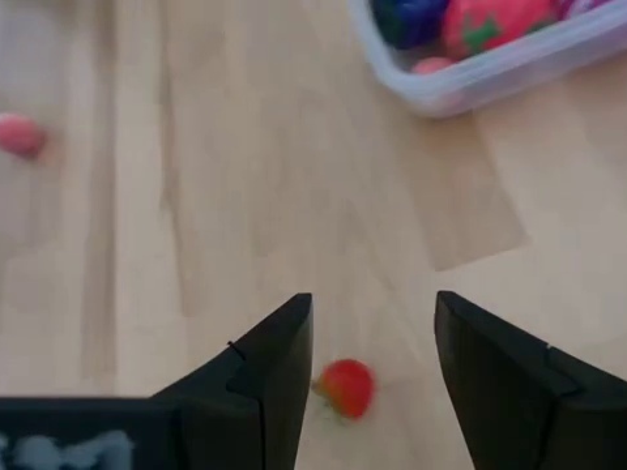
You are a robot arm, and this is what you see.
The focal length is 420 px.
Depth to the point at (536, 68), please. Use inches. 8 inches
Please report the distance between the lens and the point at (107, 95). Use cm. 34 centimetres
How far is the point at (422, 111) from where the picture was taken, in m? 0.23 metres
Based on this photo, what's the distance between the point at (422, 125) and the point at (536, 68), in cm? 6 centimetres
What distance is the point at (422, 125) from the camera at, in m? 0.24 metres
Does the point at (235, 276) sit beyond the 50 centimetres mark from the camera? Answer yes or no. no
